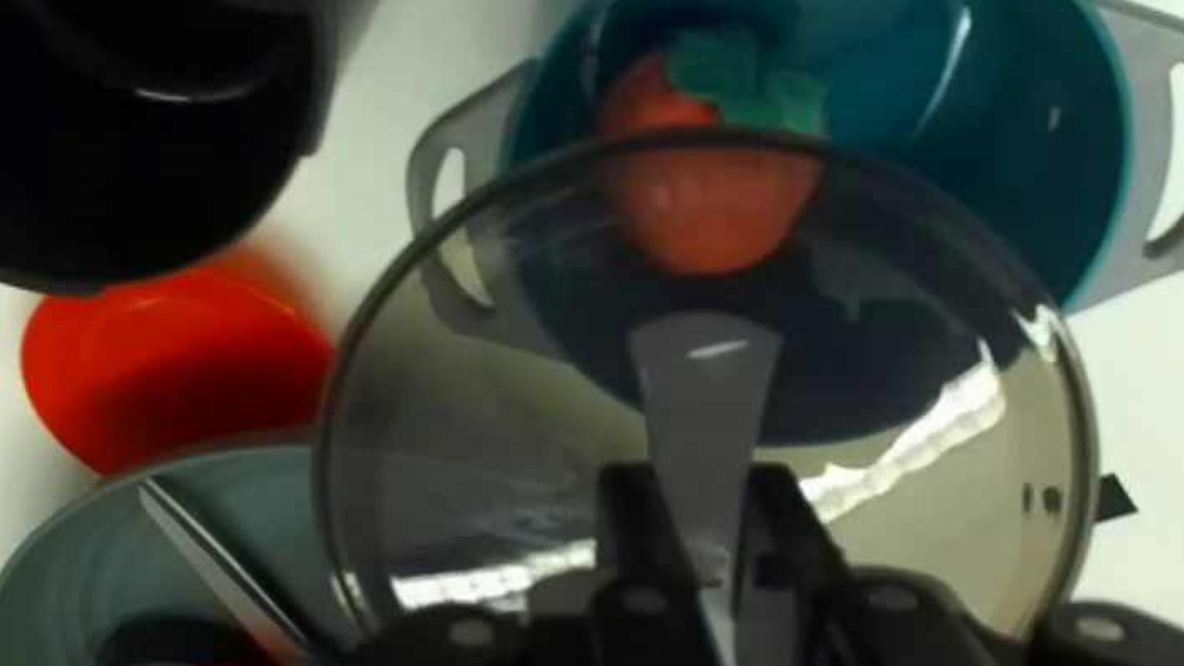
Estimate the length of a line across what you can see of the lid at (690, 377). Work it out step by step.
Physical span ≈ 10.2 cm
Edge pixels: (334, 376), (1084, 380)
Span in pixels = √((1084 − 334)² + (380 − 376)²) = 750 px
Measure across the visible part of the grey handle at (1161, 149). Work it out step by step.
Physical span ≈ 5.0 cm
Edge pixels: (1156, 280), (1168, 15)
Span in pixels = √((1168 − 1156)² + (280 − 15)²) = 265 px
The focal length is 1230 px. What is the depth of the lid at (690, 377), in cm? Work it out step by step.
Distance from the camera = focal length × physical span ÷ span in pixels = 1230 × 10.2 ÷ 750 = 16.7 cm
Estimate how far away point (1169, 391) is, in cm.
34.2
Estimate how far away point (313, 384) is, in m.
0.349
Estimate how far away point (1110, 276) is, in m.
0.233
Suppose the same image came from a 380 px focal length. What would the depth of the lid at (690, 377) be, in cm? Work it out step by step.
Distance from the camera = focal length × physical span ÷ span in pixels = 380 × 10.2 ÷ 750 = 5.2 cm
